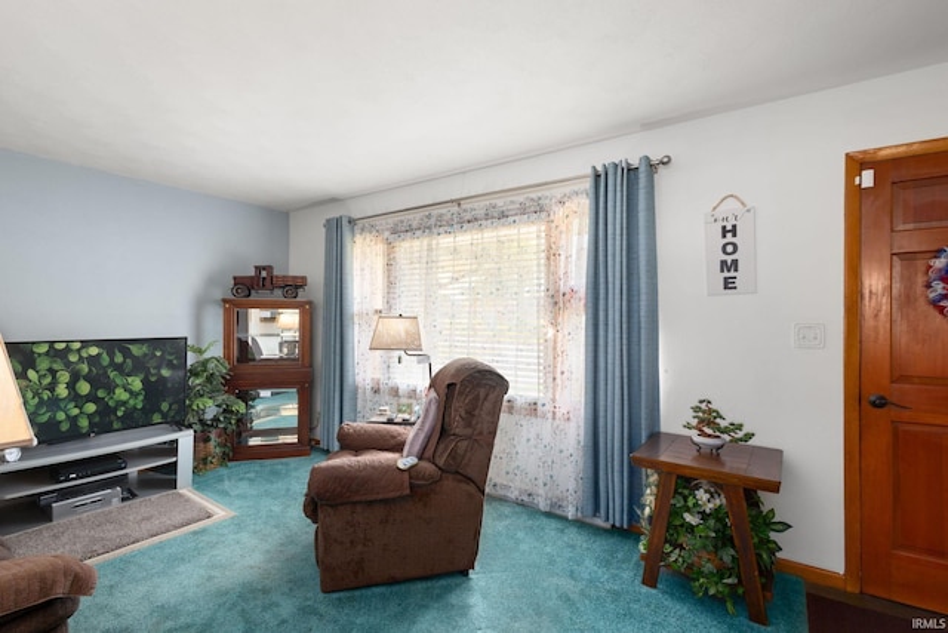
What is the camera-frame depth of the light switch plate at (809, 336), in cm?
218.8
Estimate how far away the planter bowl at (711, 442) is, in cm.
211.5
